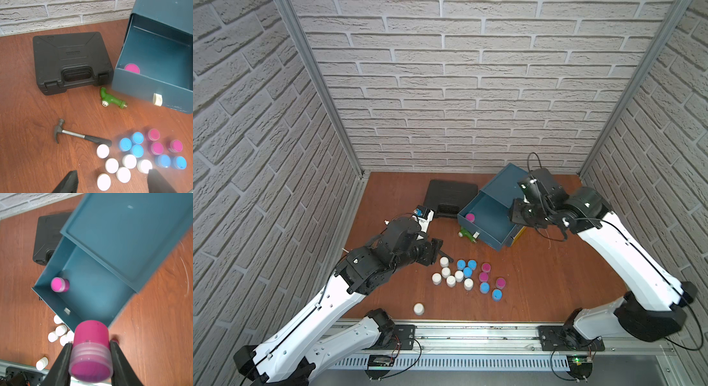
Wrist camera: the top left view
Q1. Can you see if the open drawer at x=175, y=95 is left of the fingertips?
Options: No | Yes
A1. No

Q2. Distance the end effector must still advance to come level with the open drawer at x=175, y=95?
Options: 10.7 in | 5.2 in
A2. 5.2 in

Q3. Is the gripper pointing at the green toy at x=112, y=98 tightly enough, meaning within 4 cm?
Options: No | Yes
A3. No

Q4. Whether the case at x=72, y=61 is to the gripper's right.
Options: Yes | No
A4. No

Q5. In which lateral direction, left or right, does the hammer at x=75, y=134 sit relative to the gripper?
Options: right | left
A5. left

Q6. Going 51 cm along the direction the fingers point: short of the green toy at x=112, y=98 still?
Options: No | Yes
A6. No

